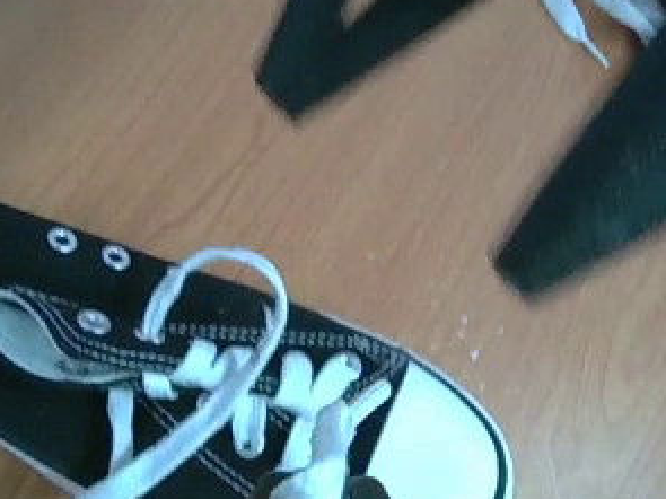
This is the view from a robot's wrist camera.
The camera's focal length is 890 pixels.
How far does the spot at pixel x=235, y=290 lie from the point of view of this shot?
29.0 cm
For the spot at pixel x=631, y=127 and the spot at pixel x=183, y=21, whose distance to the camera is larger?
the spot at pixel x=183, y=21
From the camera's point of view, which is nearer: the spot at pixel x=95, y=488 or the spot at pixel x=531, y=48?
the spot at pixel x=95, y=488
If you measured from the camera, would the toe cap at x=443, y=461 or the spot at pixel x=633, y=93 be closer?
the spot at pixel x=633, y=93
